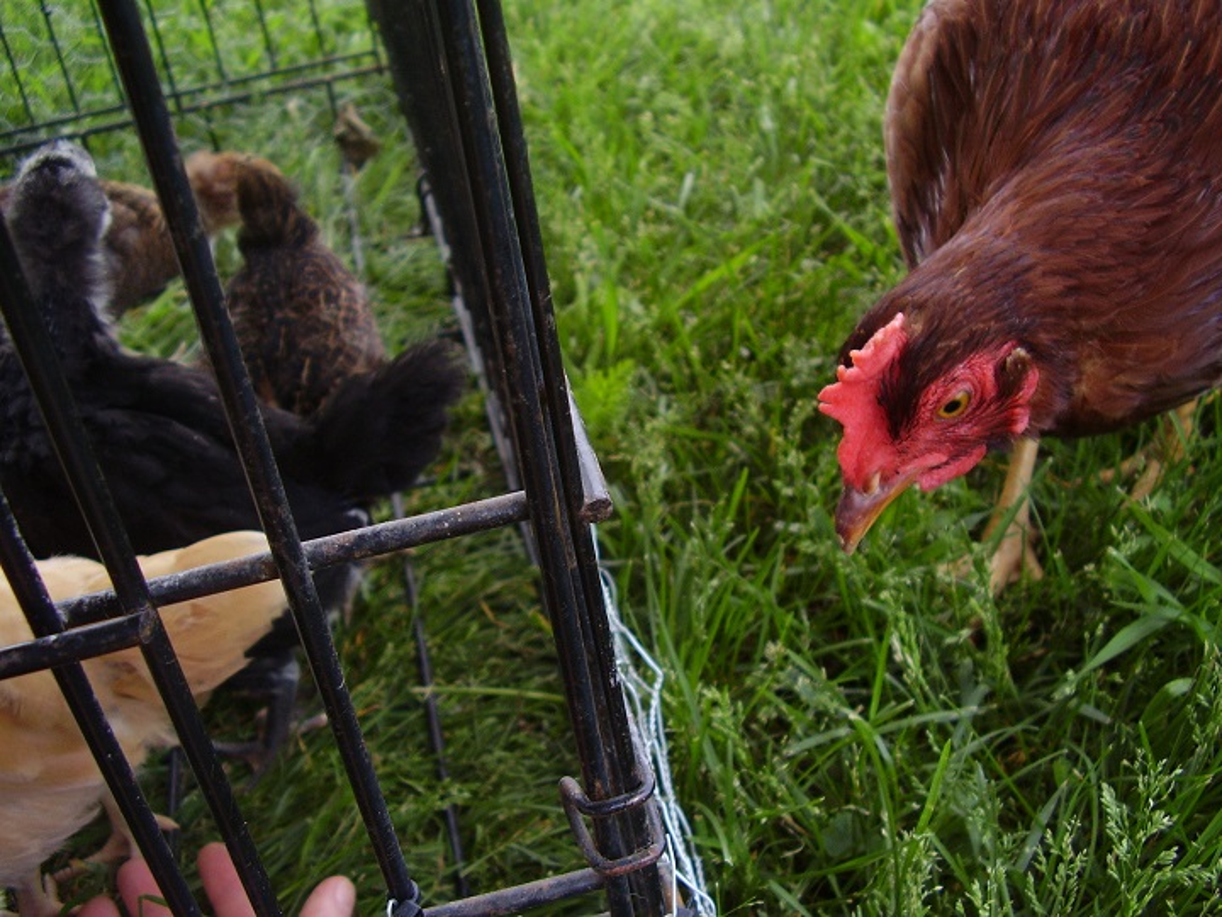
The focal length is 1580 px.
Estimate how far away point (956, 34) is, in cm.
65.7
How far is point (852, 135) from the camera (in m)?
0.92
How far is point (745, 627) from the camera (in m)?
0.67
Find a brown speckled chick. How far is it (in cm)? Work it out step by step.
Location: (294, 296)
Edge pixels: (253, 157), (325, 398)
Size in the image = sqrt((325 - 253)^2 + (398 - 157)^2) = 252 px
Actual size: about 13.0 cm
Distance from the camera = focal length * actual size / size in the image = 1580 * 13.0 / 252 = 81.5 cm
